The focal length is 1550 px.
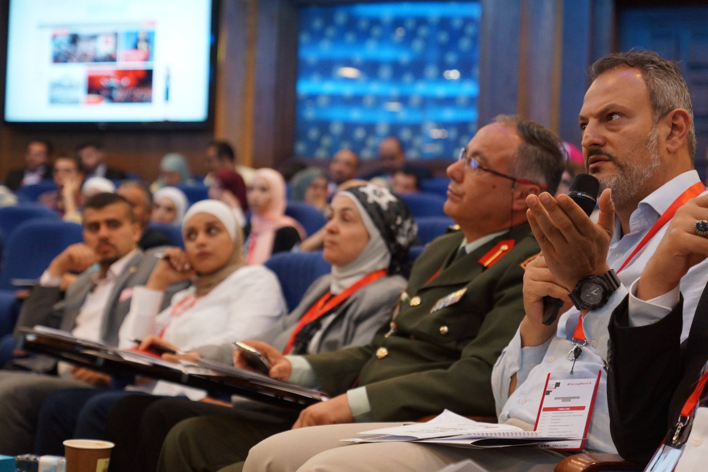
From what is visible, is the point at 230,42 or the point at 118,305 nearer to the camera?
the point at 118,305

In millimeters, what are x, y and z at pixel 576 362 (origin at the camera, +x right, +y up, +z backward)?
(432, -245, -3008)

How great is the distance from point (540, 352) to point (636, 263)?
368 millimetres

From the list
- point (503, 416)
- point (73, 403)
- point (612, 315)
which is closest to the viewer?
point (612, 315)

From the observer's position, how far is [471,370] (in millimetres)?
3619

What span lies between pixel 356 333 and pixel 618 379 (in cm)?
225

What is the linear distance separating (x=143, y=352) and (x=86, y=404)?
1.50 ft

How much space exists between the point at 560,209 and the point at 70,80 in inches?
520

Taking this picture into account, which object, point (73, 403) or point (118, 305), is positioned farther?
point (118, 305)

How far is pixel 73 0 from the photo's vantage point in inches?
597

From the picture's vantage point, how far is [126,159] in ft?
50.3

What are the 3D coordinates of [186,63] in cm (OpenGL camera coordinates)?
(-157, 161, -1451)

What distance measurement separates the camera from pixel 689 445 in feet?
7.29

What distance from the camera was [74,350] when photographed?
15.1 ft

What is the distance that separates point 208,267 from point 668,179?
114 inches

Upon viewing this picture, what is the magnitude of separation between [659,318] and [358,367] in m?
2.10

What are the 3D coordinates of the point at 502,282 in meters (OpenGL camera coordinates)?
(0.36, -0.11, -3.76)

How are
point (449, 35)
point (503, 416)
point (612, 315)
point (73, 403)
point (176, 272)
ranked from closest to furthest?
point (612, 315) < point (503, 416) < point (73, 403) < point (176, 272) < point (449, 35)

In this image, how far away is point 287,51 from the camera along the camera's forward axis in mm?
14414

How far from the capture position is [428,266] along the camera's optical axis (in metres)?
4.46

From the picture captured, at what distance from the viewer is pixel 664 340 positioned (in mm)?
2398

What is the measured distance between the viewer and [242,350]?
4.17 m

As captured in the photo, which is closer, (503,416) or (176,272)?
(503,416)
